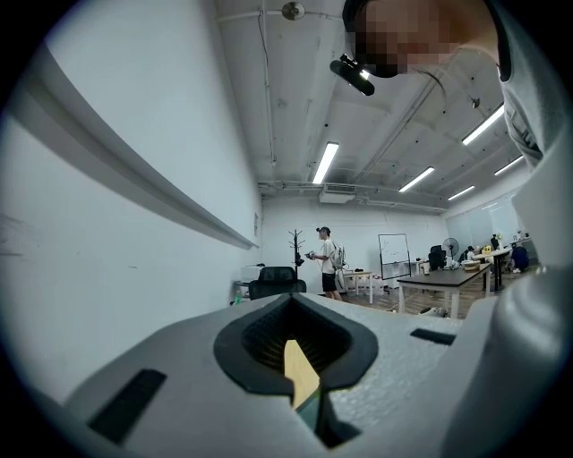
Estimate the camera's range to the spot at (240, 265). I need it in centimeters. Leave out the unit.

240.8

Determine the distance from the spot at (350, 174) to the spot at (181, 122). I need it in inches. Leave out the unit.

159.3

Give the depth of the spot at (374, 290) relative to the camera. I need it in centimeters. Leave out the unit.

330.7

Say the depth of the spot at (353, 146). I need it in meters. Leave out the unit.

2.624

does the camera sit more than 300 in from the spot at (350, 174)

no

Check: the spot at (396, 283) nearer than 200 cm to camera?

no

